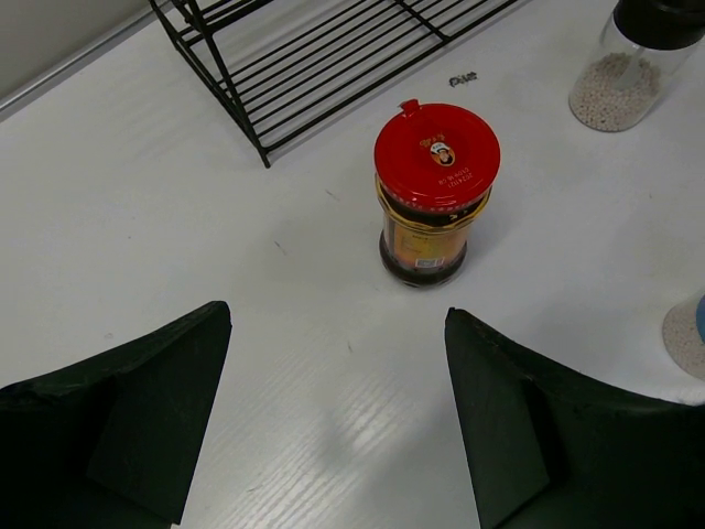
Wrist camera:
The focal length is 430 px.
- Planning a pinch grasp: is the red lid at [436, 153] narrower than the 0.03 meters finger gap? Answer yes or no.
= No.
